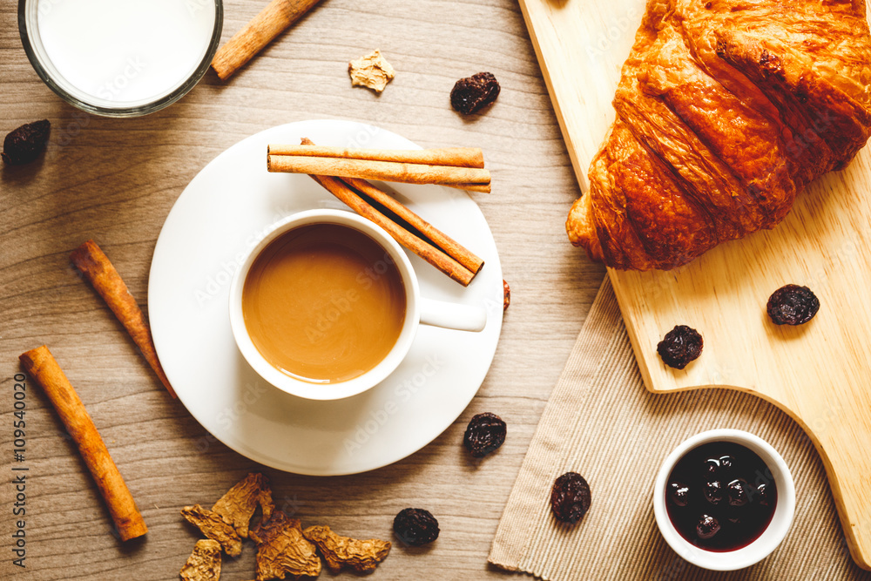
Question: Before the grasp: does the white saucer at 258,402 fit within a 330mm grip aperture? Return a boolean.
Answer: true

Question: So how far away from us is the dried cherry at 570,497 in this picture? Roughly is fine. Reply in plain English.
Answer: Somewhere near 314mm.

Question: Can the hand, opened 30mm, get around the white ceramic bowl? Return a boolean.
Answer: false

